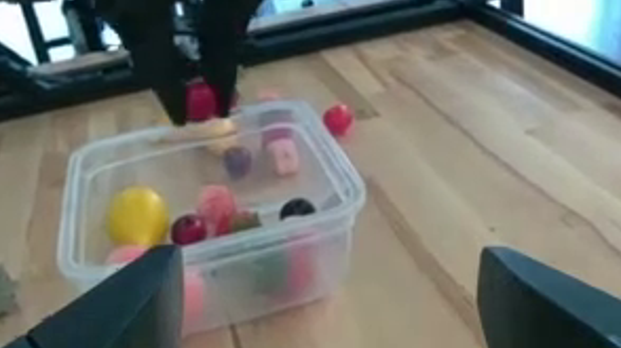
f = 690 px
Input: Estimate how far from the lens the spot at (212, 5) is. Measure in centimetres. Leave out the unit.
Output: 37.0
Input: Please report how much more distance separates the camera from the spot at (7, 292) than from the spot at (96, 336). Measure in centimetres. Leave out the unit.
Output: 34.7
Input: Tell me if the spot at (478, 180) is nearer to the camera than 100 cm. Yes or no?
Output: Yes
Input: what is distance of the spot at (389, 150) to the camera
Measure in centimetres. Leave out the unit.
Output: 55.5
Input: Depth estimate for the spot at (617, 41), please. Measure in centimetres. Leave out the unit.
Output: 267.5
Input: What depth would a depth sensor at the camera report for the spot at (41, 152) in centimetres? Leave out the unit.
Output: 64.3
